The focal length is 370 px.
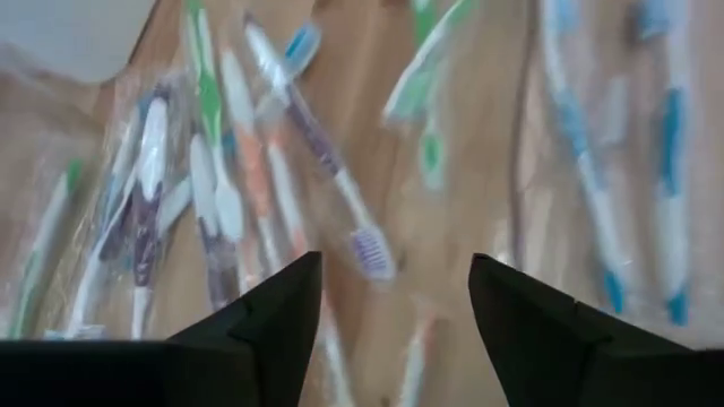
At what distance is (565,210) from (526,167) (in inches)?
1.19

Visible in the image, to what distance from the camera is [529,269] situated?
191mm

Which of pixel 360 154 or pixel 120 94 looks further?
pixel 120 94

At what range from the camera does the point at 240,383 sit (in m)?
0.05

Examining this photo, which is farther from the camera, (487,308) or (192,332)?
(487,308)

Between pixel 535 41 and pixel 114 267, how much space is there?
0.921 feet

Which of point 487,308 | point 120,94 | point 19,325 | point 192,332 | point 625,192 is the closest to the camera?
point 192,332

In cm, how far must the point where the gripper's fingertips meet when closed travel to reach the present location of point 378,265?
8.5

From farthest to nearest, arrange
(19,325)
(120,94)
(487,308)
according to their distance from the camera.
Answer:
(120,94) > (19,325) > (487,308)

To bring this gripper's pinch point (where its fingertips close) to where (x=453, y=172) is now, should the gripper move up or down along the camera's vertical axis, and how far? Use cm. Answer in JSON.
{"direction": "up", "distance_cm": 3.7}

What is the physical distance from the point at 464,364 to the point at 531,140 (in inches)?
4.96

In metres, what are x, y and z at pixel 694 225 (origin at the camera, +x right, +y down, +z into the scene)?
(0.168, 0.010, 0.184)

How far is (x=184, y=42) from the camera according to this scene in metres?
0.25

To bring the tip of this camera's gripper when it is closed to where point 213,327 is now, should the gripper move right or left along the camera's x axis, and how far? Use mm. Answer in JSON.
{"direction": "left", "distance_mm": 36}

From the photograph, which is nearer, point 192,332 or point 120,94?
point 192,332

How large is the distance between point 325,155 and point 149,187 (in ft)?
0.34

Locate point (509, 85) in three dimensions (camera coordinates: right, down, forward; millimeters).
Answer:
(86, -70, 213)

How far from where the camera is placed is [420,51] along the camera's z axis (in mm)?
215

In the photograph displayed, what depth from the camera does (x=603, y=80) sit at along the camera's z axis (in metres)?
0.21

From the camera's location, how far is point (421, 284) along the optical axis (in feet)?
0.64

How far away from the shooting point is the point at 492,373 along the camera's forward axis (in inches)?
7.20

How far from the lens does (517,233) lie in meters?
0.20

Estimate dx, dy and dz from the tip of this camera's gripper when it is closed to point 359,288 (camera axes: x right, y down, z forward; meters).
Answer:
(-0.012, 0.027, 0.090)

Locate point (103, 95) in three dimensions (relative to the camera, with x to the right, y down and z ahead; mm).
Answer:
(-176, -75, 248)

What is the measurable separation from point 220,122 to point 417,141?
0.383 ft

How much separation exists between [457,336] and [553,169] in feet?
0.34

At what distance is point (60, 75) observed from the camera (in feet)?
0.74
